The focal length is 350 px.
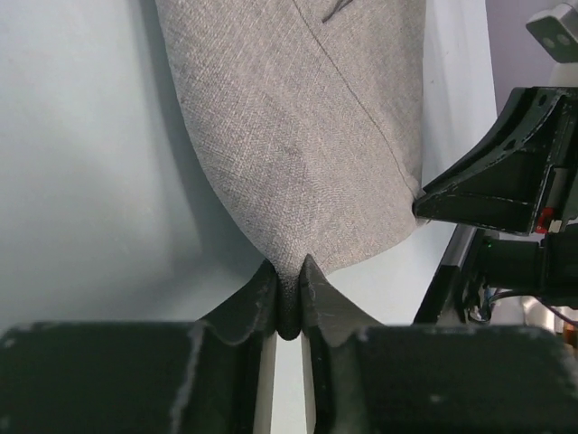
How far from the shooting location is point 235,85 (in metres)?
0.14

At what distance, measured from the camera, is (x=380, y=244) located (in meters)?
0.21

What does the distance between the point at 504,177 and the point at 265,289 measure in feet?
0.70

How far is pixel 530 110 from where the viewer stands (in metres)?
0.24

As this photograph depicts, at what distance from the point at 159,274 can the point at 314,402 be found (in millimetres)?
80

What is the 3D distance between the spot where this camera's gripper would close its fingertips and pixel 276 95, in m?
0.07

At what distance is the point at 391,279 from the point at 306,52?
0.568ft

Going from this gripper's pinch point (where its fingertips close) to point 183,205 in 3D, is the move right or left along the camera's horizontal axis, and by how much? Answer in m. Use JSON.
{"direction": "left", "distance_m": 0.038}

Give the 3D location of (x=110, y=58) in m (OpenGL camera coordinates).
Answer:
(-0.057, 0.049, -0.109)

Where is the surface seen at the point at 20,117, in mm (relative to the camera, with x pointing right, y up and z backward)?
(-72, 26, -92)

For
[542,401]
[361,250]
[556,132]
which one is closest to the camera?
[542,401]

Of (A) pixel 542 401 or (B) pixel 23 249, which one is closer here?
(A) pixel 542 401

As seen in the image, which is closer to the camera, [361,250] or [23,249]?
[23,249]

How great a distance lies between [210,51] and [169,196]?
5.6 centimetres

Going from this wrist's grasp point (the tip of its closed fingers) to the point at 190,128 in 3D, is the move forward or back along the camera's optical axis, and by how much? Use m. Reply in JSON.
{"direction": "back", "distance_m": 0.025}

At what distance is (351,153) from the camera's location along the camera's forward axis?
204 mm

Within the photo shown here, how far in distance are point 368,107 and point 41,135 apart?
178 millimetres

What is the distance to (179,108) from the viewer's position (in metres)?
0.13

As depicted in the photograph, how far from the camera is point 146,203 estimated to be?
118 mm

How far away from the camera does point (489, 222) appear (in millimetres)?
252

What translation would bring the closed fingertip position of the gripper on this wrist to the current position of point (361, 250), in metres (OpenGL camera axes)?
(0.041, -0.002, -0.047)

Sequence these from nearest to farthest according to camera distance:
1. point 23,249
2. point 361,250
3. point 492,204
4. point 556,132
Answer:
point 23,249 → point 361,250 → point 556,132 → point 492,204

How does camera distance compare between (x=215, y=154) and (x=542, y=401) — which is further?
(x=215, y=154)

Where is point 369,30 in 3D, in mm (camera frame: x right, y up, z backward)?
(49, 116, -218)

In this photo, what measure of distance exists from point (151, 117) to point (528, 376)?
122mm

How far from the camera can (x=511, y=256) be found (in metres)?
0.41

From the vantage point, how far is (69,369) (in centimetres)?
3.0
